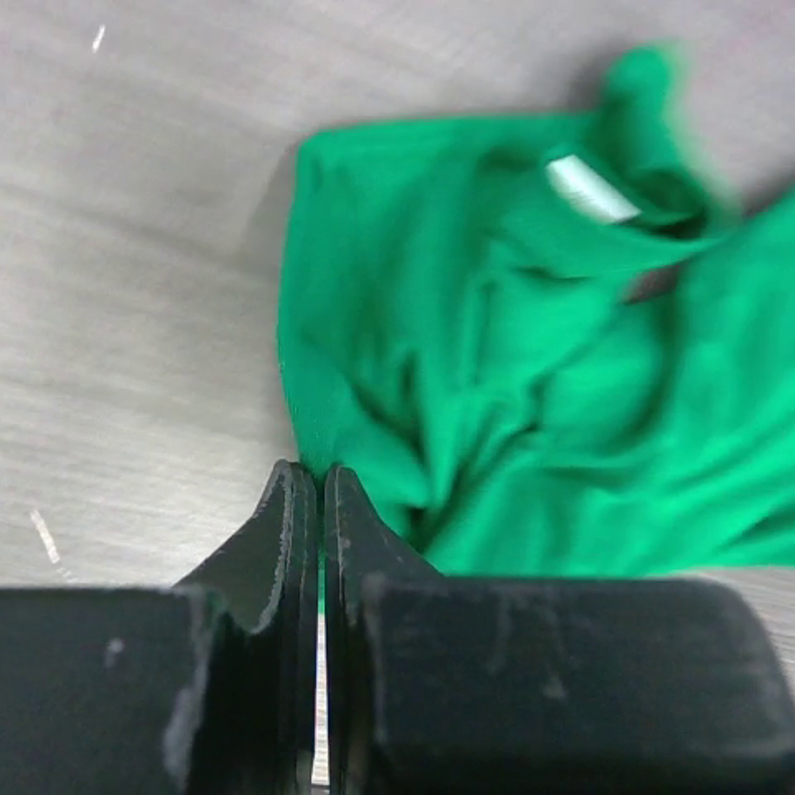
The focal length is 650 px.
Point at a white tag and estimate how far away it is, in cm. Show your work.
Pixel: (593, 197)
Endpoints: (552, 161), (621, 221)
Size in the image = √((621 - 552)² + (221 - 161)²) = 91 px
Real size ≈ 3.5 cm
Depth = focal length · real size / size in the image = 650 · 3.5 / 91 = 25.0 cm
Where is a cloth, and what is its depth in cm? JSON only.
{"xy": [532, 421], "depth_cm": 28.0}
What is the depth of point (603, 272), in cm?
25.7
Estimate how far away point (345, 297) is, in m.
0.258
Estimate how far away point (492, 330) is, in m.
0.261
